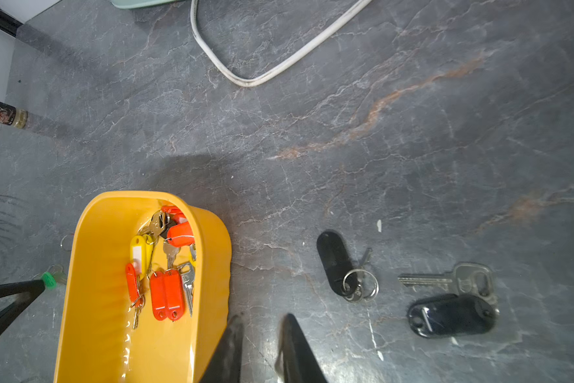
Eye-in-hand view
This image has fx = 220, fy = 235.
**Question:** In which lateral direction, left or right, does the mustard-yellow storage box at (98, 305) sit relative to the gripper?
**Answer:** left

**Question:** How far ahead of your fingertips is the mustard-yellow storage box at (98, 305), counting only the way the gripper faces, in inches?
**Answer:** 3.9

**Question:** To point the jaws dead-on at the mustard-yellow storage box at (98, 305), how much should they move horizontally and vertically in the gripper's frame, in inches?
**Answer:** left by 7.1 and down by 4.7

